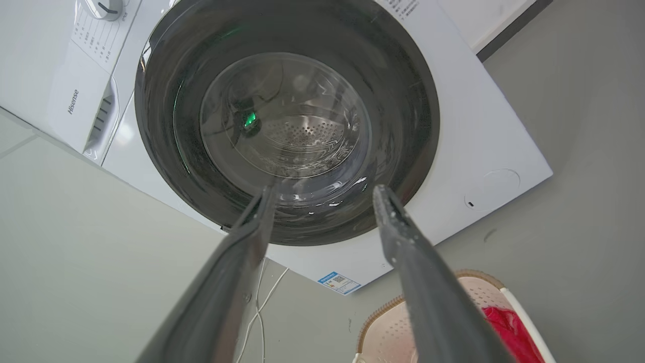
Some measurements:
At what distance from the camera does the surface at (x=297, y=150) appear (m)? Answer: 0.505
Depth reading at the surface at (x=276, y=107) (m)? Answer: 0.449
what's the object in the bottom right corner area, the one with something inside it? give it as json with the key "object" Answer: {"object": "basket"}
i need the depth for the basket @ (x=388, y=322)
Give it in m. Answer: 0.510
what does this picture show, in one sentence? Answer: it's a gripper's view of a white front-loading washer with its round door shut, with a laundry basket nearby.
Would you say the surface at (x=523, y=268) or the surface at (x=372, y=98) is farther from the camera? Answer: surface at (x=523, y=268)
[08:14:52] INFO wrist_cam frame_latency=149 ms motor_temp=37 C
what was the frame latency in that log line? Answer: the frame latency was 149 ms.
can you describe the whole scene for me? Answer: a white front-loading washing machine with a big dark round door sits at an angle, seen from a gripper whose two grey fingers reach in from the bottom. there's a light-coloured basket with something red in it near the bottom right. the floor is plain grey and a thin white cable runs along the bottom.
